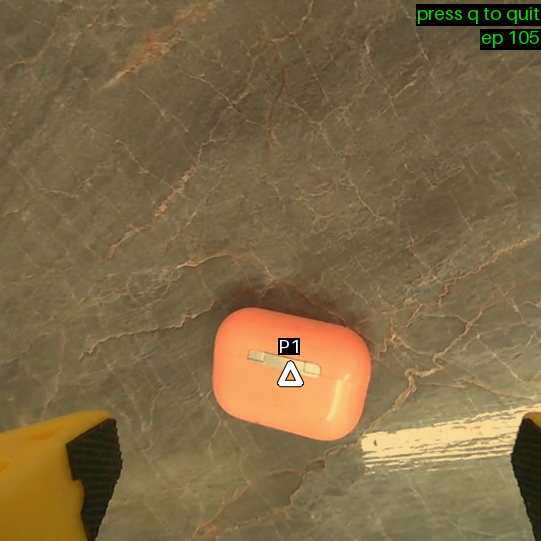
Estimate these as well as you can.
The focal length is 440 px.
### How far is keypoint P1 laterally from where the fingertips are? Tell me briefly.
Roughly 0.9 centimetres to the left.

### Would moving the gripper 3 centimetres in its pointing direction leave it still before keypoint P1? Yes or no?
yes

